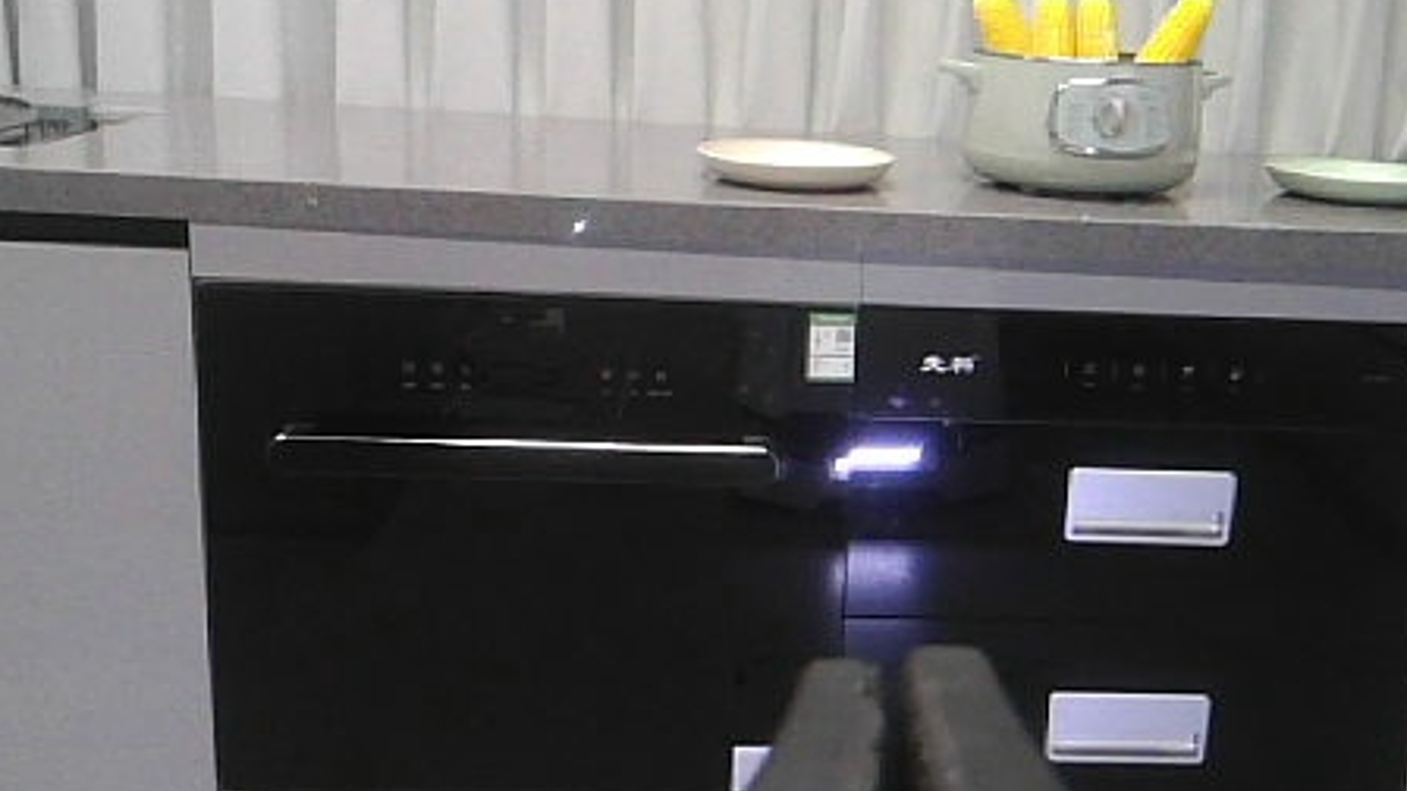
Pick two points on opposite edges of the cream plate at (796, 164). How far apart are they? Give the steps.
Real size ≈ 17.4 cm
Edges: (708, 164), (890, 164)
Size in the image = 890 − 708 = 182 px
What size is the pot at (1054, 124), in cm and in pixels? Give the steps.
Real size ≈ 22.5 cm
Edges: (969, 120), (1198, 131)
Size in the image = √((1198 − 969)² + (131 − 120)²) = 229 px
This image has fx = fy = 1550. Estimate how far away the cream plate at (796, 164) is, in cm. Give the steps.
Depth = focal length × real size ÷ size in the image = 1550 × 17.4 ÷ 182 = 148.2 cm
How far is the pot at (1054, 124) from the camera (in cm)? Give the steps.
Depth = focal length × real size ÷ size in the image = 1550 × 22.5 ÷ 229 = 152.3 cm
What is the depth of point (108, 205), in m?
1.33
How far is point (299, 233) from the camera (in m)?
1.35
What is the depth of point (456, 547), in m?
1.44
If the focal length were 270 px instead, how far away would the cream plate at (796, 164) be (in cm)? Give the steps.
Depth = focal length × real size ÷ size in the image = 270 × 17.4 ÷ 182 = 25.8 cm
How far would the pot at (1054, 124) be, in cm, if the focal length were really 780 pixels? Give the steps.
Depth = focal length × real size ÷ size in the image = 780 × 22.5 ÷ 229 = 76.6 cm
